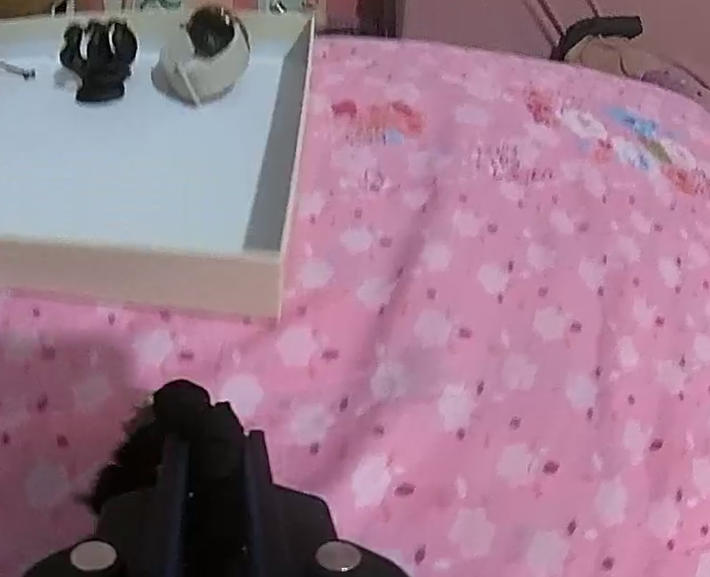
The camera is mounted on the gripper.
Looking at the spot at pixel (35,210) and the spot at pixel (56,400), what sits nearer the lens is the spot at pixel (56,400).
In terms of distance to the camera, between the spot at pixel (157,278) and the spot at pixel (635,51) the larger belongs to the spot at pixel (635,51).
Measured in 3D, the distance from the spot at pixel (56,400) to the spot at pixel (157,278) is 5.7 cm.
